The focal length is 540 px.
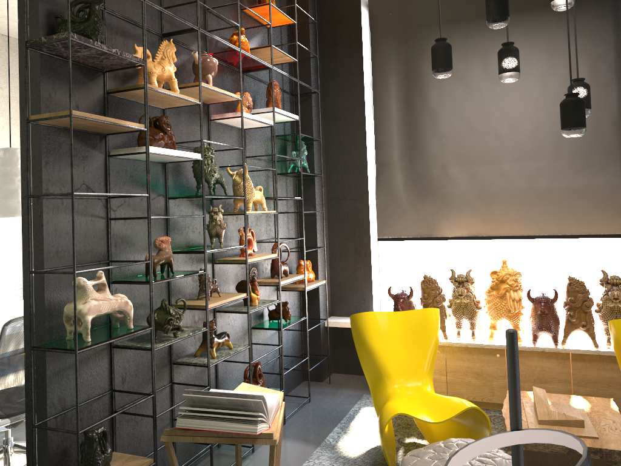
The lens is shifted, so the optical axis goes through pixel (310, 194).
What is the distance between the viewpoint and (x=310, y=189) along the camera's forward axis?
16.8 ft

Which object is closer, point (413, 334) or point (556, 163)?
point (413, 334)

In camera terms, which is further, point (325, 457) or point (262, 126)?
point (262, 126)

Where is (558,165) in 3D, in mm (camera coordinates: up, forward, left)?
(240, 4582, -2121)

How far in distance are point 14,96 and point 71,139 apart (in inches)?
15.9

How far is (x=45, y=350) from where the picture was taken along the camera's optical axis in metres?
2.33

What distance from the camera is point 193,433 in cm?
251

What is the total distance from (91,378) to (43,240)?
76 cm

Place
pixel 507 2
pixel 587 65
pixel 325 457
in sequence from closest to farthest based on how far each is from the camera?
pixel 507 2 < pixel 325 457 < pixel 587 65

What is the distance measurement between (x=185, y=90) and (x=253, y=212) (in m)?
0.96

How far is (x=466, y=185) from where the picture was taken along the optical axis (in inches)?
191

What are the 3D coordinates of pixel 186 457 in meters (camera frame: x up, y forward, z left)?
(-1.65, 3.37, 0.78)

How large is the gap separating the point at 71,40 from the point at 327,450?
9.61 feet

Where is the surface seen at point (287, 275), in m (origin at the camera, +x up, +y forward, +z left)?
(-0.67, 4.41, 0.19)

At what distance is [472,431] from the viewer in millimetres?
3325

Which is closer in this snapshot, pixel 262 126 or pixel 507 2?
pixel 507 2

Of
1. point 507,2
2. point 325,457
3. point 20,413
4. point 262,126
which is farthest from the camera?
point 262,126

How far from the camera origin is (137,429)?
2.97 metres

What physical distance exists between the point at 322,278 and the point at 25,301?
3.11m

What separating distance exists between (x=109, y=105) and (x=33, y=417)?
1.56 m

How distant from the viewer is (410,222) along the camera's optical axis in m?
5.05

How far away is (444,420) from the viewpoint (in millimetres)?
3118

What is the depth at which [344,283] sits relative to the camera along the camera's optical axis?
5.29 meters
